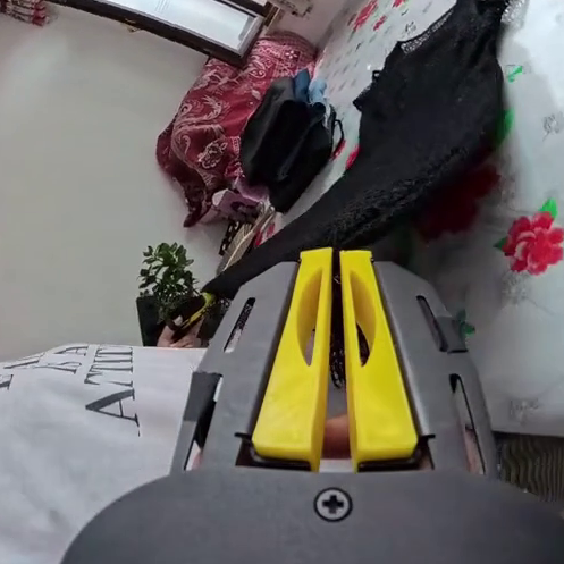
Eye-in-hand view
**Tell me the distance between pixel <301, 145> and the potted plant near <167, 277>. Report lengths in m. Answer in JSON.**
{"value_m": 0.81}

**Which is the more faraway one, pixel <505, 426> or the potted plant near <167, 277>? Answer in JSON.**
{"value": "potted plant near <167, 277>"}

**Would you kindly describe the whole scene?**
The photo shows an indoor space seen sideways, with a gray and yellow gripper in the foreground holding up a piece of black, lacy-looking fabric. A white covering printed with flowers lies to the right, and a patterned red cloth and some dark folded fabric are further back. A leafy green plant stands near a plain pale wall, and part of a white garment with dark lettering is visible at the lower left.

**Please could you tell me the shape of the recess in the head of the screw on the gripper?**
A cross shape.

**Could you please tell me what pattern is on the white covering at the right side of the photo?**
It has a floral pattern with red flowers and green leaves.

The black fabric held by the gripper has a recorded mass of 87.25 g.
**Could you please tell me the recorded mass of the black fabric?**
The recorded mass of the black fabric is 87.25 g.

